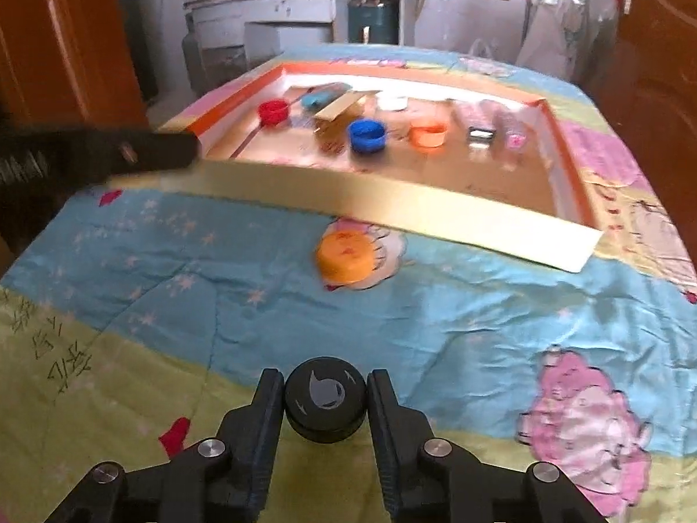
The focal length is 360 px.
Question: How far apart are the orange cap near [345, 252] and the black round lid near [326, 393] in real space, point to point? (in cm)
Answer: 8.5cm

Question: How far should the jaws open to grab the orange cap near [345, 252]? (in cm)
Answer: 3.0cm

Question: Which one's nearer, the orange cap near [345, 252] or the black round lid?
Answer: The black round lid

